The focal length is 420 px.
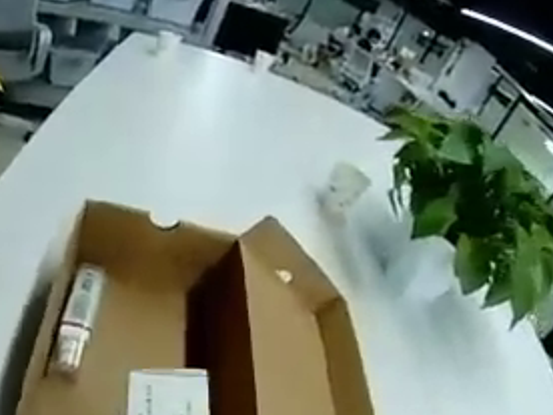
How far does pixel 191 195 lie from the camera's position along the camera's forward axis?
61.9 cm

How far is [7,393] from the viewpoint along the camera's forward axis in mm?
258

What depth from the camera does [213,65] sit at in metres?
1.397

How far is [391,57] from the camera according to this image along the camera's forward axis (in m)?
6.222

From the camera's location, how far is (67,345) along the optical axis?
295mm

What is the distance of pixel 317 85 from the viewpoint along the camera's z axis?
531.6 centimetres

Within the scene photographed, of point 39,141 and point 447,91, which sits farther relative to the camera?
point 447,91

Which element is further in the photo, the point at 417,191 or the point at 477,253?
the point at 417,191

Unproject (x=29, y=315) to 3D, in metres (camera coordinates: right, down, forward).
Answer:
(-0.223, 0.090, 0.328)

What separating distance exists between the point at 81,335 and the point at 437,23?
7.205 meters

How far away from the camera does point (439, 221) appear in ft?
1.777

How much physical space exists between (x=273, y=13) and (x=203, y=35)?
2.462 feet

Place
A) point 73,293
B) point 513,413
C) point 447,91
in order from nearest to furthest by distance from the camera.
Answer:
point 73,293
point 513,413
point 447,91

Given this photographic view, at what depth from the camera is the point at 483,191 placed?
1.855 ft

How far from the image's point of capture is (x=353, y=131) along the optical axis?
1.458 metres

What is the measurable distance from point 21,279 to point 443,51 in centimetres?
717.5

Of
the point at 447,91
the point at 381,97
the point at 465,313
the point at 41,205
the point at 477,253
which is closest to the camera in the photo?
the point at 41,205

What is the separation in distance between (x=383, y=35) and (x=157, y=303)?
685.3cm

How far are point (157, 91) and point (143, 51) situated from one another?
0.398m

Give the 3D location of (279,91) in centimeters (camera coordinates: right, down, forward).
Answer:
(2.6, -40.9, 145.3)

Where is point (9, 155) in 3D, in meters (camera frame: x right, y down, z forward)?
(-1.241, -0.332, 1.757)

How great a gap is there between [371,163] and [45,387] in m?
1.087

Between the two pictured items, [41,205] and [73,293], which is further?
[41,205]
